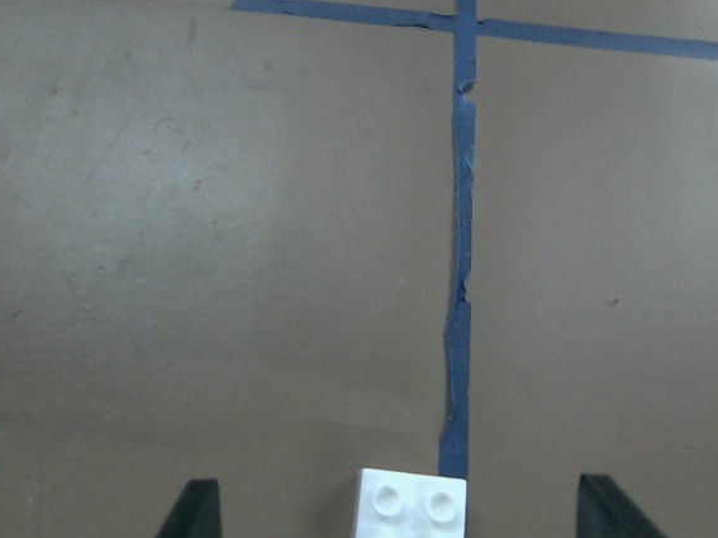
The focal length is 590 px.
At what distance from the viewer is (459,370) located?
0.691ft

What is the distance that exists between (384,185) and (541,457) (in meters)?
0.12

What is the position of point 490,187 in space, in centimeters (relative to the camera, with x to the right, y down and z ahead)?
(5.3, -3.3, 23.9)

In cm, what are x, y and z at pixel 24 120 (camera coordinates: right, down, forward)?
(-13.6, -6.0, 23.8)

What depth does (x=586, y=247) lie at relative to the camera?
0.23m

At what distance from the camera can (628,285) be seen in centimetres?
22.7

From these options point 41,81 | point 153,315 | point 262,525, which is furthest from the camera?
point 41,81

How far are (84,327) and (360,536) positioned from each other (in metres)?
0.12

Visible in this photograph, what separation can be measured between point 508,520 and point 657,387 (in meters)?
0.07

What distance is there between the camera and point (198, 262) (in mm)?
220

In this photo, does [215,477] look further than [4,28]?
No

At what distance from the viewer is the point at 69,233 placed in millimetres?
221

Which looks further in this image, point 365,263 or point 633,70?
point 633,70

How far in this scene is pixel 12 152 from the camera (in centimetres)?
23.2

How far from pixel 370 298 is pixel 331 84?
9.7cm

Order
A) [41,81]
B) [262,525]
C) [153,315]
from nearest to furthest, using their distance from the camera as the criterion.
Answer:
[262,525]
[153,315]
[41,81]

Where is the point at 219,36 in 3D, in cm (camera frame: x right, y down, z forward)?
(-6.1, -10.2, 25.9)

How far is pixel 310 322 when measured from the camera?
8.43 inches

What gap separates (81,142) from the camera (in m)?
0.24

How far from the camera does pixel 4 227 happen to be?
221 mm

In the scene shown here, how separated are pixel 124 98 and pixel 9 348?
0.11 m

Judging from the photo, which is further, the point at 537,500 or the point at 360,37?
the point at 360,37

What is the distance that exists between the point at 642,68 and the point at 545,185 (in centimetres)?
7.9
